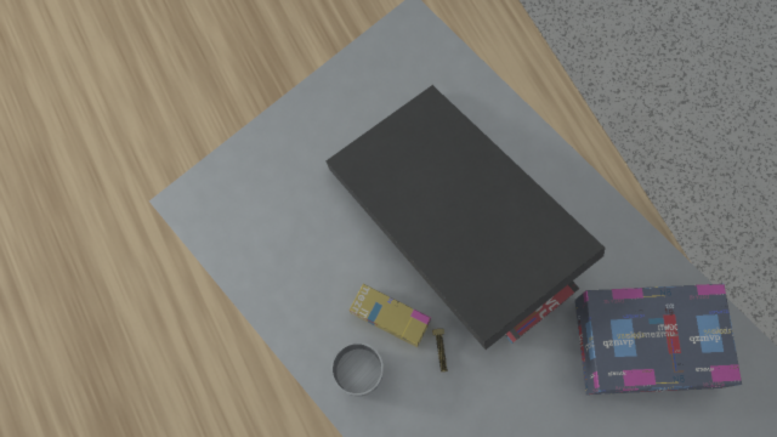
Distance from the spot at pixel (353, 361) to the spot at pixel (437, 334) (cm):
6.8
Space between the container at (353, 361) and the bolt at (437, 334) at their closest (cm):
4.3
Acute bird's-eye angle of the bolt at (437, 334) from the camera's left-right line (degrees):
83
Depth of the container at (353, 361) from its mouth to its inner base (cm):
2.5
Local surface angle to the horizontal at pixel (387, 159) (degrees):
15
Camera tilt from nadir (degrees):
17
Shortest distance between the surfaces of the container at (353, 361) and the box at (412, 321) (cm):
1.8
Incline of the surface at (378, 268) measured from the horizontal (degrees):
0
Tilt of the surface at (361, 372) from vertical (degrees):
90
